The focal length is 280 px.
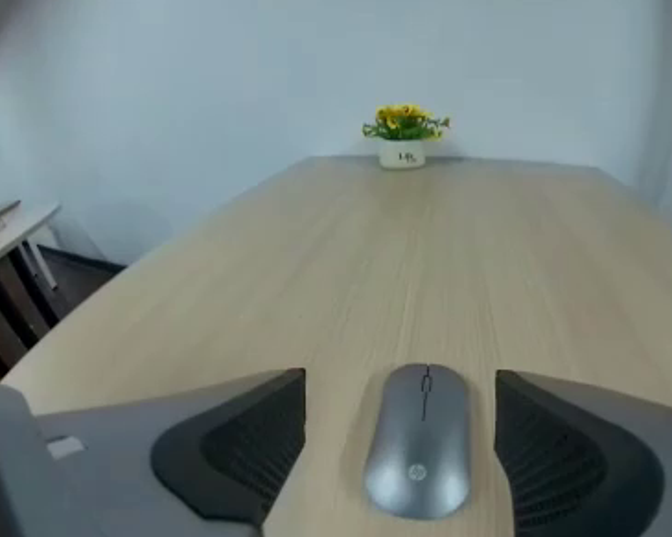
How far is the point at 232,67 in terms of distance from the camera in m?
0.861

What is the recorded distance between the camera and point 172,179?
126.3 centimetres

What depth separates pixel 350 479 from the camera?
0.523ft

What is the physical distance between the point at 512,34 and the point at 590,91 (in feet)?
0.977

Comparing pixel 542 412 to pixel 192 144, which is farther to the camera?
pixel 192 144

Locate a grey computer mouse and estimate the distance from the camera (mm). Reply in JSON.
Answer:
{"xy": [418, 445], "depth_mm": 151}

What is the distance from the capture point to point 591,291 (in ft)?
0.759

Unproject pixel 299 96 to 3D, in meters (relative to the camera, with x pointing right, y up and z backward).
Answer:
(-0.146, 0.569, -0.849)

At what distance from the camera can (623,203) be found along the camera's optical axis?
0.386 metres

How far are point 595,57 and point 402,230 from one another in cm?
82.5

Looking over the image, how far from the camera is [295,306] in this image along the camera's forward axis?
0.311 meters

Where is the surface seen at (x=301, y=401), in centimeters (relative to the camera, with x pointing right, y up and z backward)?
(-1.4, -4.8, -9.8)

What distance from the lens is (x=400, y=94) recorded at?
736mm

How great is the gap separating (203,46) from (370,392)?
1235 millimetres

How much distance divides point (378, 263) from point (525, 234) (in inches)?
9.22

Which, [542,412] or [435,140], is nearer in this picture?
[542,412]

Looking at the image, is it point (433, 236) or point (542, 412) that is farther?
point (433, 236)

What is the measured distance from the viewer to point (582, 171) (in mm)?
571
